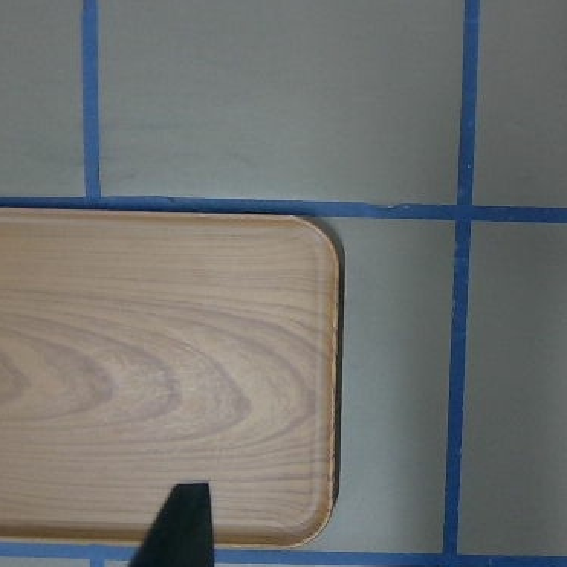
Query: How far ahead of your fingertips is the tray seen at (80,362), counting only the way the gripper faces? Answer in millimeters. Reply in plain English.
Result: 305 mm or so.
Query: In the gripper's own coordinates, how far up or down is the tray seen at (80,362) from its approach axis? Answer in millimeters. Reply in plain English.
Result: Move 54 mm down.
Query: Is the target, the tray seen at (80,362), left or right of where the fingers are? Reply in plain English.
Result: Confirmed: left.
